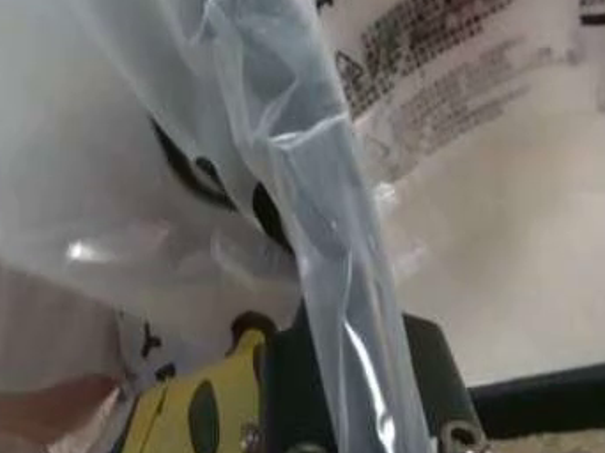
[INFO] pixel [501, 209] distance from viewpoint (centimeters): 40.2
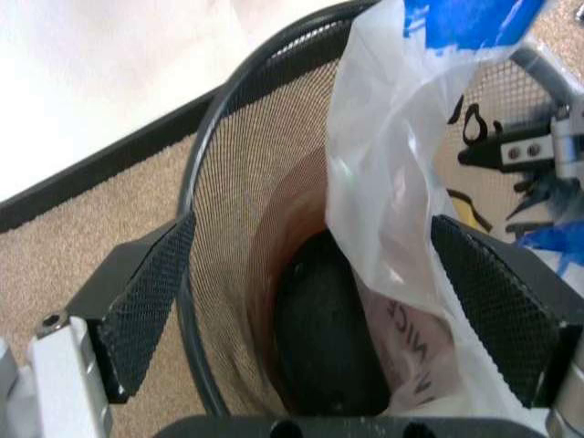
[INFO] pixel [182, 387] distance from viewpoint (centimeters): 39.6
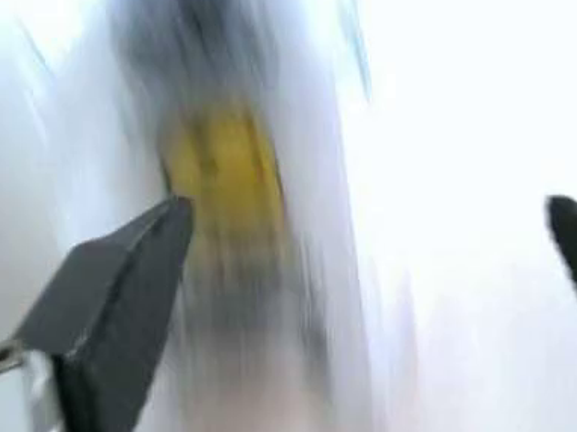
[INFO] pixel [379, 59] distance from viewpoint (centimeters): 39.8
